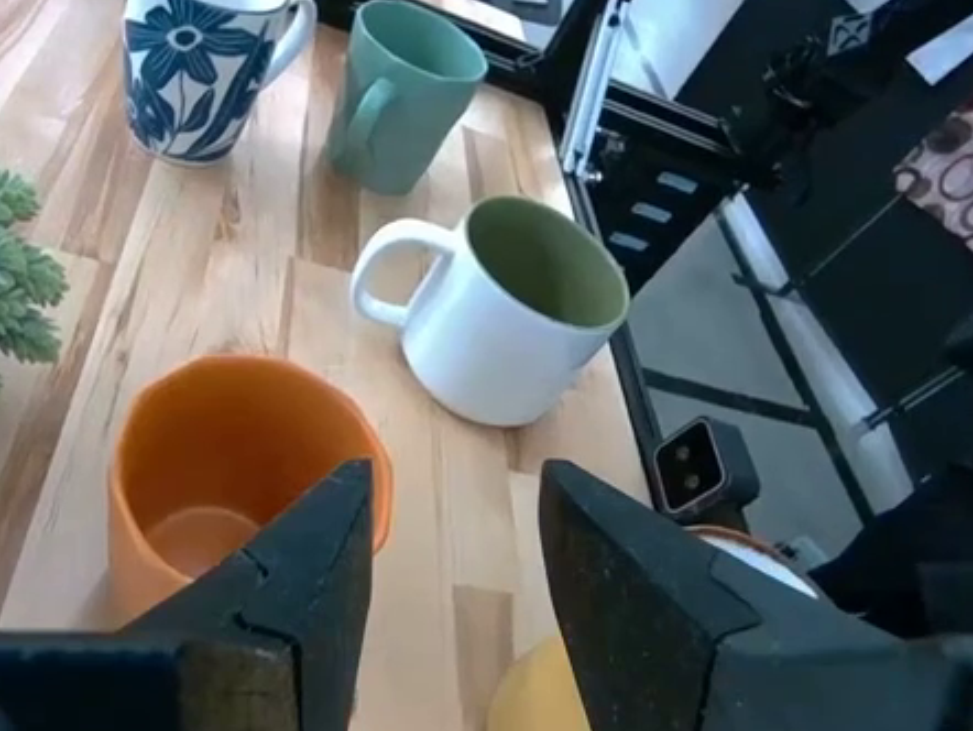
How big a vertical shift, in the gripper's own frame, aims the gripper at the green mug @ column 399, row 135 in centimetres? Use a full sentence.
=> In the tool frame, the up-or-down offset from the tool line to the green mug @ column 399, row 135 is 4.0 centimeters up.
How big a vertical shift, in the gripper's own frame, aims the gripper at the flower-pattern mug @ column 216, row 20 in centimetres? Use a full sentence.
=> In the tool frame, the up-or-down offset from the tool line to the flower-pattern mug @ column 216, row 20 is 10.0 centimeters up.
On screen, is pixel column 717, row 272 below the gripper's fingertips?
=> Nope.
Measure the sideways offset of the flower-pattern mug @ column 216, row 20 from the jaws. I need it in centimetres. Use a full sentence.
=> The left/right displacement of the flower-pattern mug @ column 216, row 20 relative to the tool tip is 10.6 centimeters left.
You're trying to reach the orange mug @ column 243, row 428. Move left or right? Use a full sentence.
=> Relative to my fingers, the orange mug @ column 243, row 428 is on my left.
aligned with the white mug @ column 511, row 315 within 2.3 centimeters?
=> nope
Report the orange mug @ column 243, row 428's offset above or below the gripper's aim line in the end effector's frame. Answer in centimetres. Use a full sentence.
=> The gripper's vertical error to the orange mug @ column 243, row 428, expressed in its own frame, is 5.6 centimeters down.
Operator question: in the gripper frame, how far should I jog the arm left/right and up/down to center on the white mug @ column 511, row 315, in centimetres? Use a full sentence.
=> In the gripper's frame, pointing the fingers straight at the white mug @ column 511, row 315 calls for a shift of 4.2 centimeters right and 3.7 centimeters down.
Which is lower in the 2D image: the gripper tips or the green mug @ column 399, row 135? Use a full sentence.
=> In the 2D image, the gripper tips appear lower than the green mug @ column 399, row 135.
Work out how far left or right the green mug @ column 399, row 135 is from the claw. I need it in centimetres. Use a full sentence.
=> Measured left/right from the fingertips, the green mug @ column 399, row 135 sits 1.3 centimeters left.
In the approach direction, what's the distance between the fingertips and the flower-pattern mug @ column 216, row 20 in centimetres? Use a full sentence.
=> Counting only the direction the gripper points, the flower-pattern mug @ column 216, row 20 is ahead of the jaw tips by 30.9 centimeters.
